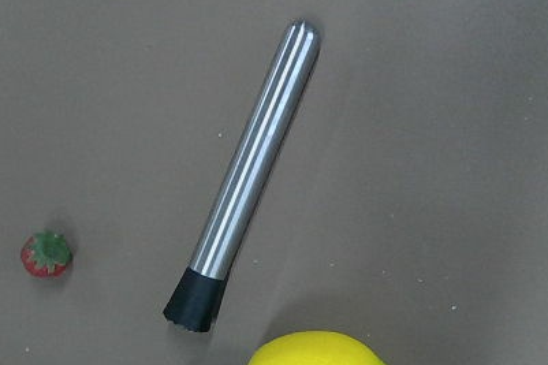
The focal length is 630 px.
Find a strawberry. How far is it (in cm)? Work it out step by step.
Position in the image: (45, 256)
Edge pixels: (24, 266), (66, 244)
Size in pixels = √((66 − 24)² + (266 − 244)²) = 47 px
Physical size ≈ 3.1 cm
Depth = focal length × physical size ÷ size in pixels = 630 × 3.1 ÷ 47 = 41.6 cm
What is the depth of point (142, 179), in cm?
43.9
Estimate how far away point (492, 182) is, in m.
0.374
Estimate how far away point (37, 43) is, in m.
0.473
